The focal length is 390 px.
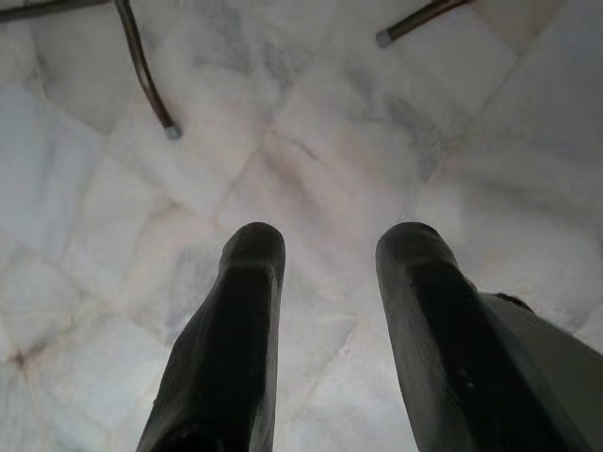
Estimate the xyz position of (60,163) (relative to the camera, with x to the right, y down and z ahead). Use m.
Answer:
(-0.489, -0.120, 0.771)

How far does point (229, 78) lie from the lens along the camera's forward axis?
691 mm

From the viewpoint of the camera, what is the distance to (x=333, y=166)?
654 mm

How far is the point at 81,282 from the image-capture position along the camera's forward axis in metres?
0.767

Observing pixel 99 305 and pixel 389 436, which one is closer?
pixel 389 436

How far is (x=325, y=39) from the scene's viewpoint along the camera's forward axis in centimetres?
65.9

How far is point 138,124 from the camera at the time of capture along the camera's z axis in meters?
0.728

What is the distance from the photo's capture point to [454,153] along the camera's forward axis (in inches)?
24.27

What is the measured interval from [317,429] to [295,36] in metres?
0.689

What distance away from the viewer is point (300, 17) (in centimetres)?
66.8

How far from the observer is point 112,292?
2.470 ft

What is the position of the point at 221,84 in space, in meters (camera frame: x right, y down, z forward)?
(-0.150, -0.249, 0.694)

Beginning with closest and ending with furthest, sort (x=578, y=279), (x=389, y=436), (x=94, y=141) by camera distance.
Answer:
(x=578, y=279) < (x=389, y=436) < (x=94, y=141)

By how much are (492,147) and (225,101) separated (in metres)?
0.454

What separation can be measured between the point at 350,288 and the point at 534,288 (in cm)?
28.8

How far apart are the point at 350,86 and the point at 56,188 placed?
0.609 meters

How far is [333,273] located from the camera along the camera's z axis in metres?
0.663

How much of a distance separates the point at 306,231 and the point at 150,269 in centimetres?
31.2

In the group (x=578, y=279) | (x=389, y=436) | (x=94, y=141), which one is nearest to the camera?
(x=578, y=279)

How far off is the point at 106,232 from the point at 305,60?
0.493 m

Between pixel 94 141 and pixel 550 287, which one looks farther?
pixel 94 141

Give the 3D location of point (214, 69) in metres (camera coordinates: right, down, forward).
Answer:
(-0.164, -0.278, 0.697)

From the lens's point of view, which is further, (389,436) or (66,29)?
(66,29)
